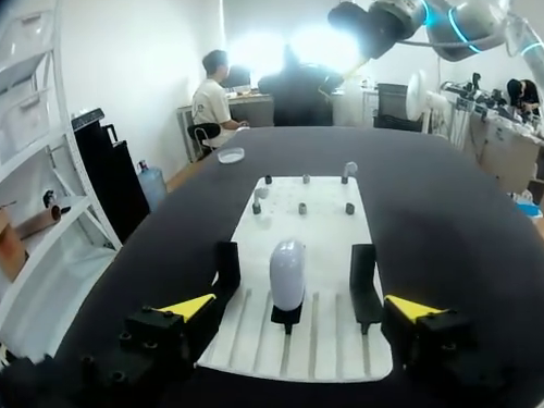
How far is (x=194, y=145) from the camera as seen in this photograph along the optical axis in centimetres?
252.4

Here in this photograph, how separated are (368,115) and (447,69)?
1.29 metres

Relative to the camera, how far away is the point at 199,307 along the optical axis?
91mm

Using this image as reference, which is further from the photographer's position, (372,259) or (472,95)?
(472,95)

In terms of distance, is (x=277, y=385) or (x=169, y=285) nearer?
(x=277, y=385)

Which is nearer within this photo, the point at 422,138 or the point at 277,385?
the point at 277,385

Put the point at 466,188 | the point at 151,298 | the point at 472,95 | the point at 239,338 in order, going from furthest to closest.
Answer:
1. the point at 472,95
2. the point at 466,188
3. the point at 151,298
4. the point at 239,338

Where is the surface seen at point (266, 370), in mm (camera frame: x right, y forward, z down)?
(-8, 132, 118)

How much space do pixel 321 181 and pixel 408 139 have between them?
1.225 feet

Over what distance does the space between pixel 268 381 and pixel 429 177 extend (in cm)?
40.6

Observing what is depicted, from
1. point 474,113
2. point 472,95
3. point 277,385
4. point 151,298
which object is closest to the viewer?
point 277,385

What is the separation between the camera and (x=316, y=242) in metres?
0.24

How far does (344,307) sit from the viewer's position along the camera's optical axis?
0.17 meters

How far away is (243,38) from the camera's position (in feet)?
7.45

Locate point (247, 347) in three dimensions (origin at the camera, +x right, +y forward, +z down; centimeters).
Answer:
(-2.2, 15.0, 10.9)

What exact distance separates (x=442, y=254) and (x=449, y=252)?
0.01 metres

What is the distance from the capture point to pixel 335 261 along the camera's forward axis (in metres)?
0.21

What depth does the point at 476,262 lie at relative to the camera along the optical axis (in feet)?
0.57

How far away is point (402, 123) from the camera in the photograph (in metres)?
1.37

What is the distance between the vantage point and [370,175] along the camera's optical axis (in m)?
0.37

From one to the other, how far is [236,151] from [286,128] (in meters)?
0.23

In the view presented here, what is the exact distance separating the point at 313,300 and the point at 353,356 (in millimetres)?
60

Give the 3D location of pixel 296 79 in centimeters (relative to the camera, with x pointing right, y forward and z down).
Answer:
(14.1, 135.4, -82.3)
